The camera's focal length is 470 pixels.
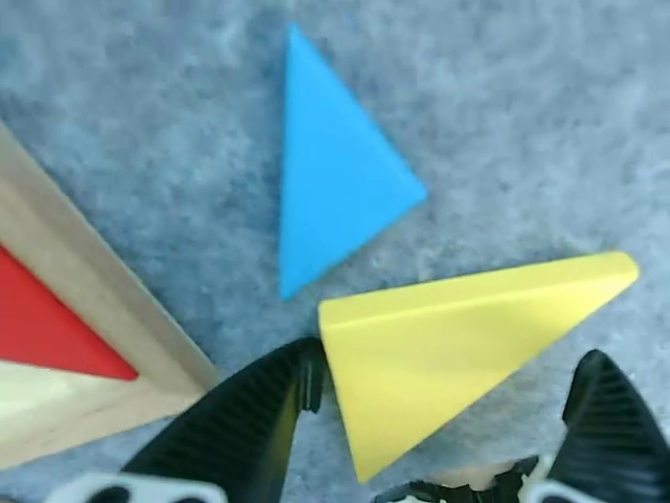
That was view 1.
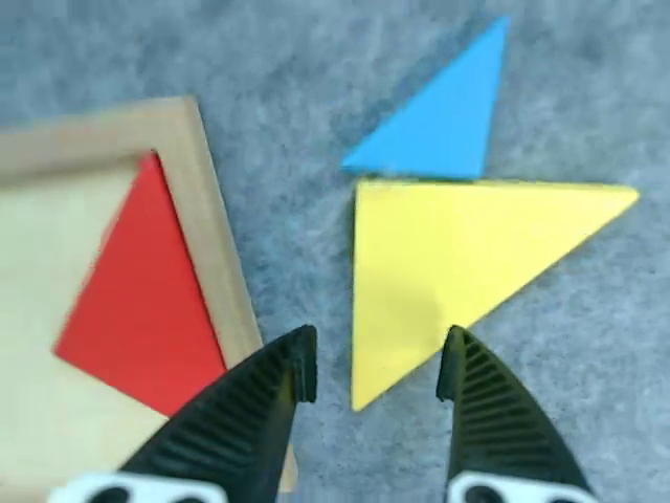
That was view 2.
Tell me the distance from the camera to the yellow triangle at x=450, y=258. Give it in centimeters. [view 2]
12.3
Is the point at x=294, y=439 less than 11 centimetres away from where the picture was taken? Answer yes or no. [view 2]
No
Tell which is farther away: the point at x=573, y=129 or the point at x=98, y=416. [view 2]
point at x=98, y=416
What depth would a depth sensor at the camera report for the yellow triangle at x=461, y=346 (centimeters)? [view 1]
10.6
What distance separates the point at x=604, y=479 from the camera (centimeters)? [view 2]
15.3
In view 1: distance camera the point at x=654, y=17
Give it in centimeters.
7.6
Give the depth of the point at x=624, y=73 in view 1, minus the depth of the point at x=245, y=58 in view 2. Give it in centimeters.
-3.2
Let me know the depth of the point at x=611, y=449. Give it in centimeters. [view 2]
14.9
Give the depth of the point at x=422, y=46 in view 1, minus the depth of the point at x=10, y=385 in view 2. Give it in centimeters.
-7.5
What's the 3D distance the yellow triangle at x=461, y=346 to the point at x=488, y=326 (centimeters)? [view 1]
0.8
